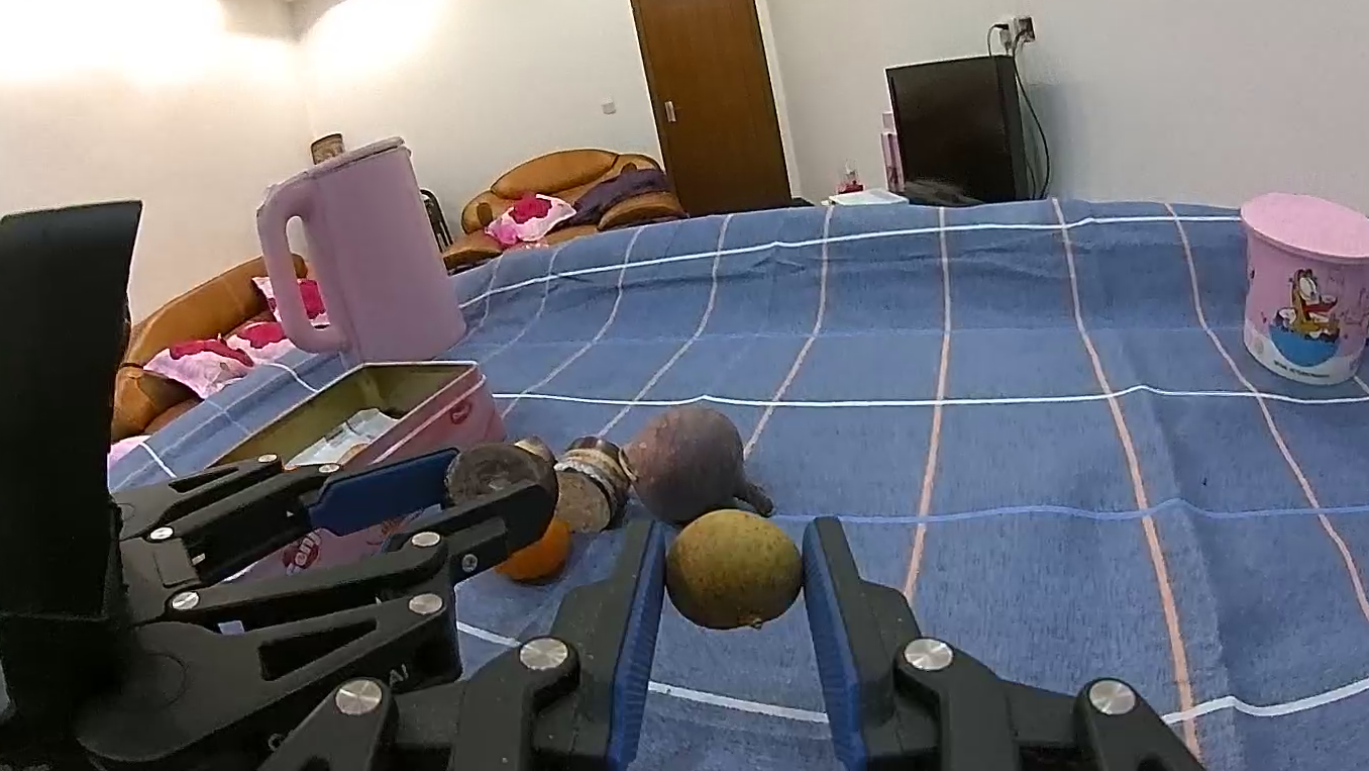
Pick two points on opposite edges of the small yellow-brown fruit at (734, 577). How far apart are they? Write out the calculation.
True size ~ 2.4 cm
Edge pixels: (734, 508), (734, 629)
Size in pixels = 629 - 508 = 121 px
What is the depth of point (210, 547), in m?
0.118
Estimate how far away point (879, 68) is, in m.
2.464
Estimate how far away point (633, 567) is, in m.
0.102
